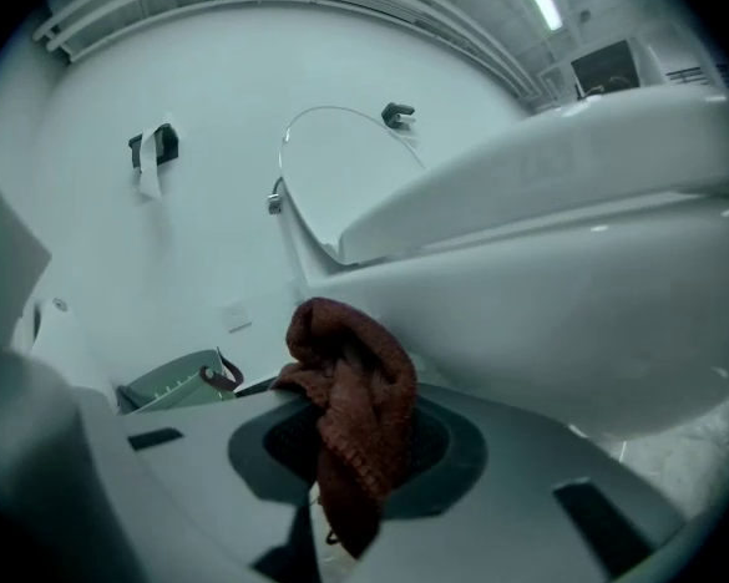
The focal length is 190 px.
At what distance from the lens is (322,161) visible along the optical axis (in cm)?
33.7

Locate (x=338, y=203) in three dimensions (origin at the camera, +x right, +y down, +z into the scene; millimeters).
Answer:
(-49, -166, 331)

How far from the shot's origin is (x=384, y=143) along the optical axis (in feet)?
1.346

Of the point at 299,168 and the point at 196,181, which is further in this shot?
the point at 196,181

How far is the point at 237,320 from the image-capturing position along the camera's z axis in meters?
0.571

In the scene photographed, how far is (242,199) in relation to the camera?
0.552 meters

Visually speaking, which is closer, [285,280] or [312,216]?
[312,216]

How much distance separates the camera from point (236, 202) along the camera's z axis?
0.544 metres

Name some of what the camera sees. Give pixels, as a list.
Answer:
- dark red knitted cloth [354, 407]

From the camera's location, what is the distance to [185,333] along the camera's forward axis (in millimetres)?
492

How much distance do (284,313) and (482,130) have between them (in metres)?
2.083

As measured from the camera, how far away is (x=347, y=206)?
1.107 feet

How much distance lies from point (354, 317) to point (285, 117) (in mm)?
953

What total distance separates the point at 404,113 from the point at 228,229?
993 millimetres

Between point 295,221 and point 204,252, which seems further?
point 204,252

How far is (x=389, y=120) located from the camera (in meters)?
0.754

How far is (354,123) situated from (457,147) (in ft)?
3.493

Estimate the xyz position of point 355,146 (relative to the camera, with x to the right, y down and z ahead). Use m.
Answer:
(-0.018, -0.347, 0.380)
